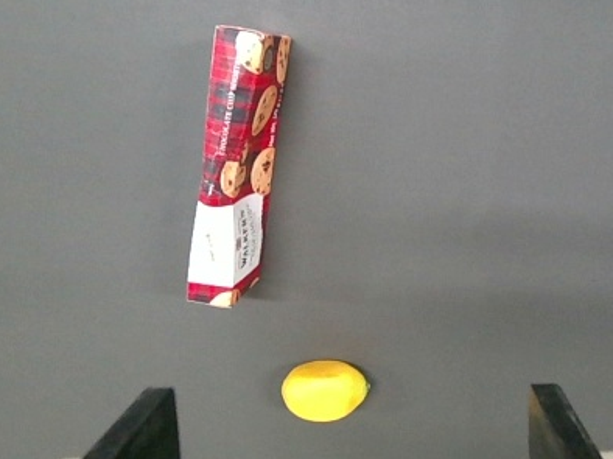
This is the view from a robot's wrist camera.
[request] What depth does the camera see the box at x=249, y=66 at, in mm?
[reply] 465
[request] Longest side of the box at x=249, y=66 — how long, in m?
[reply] 0.228
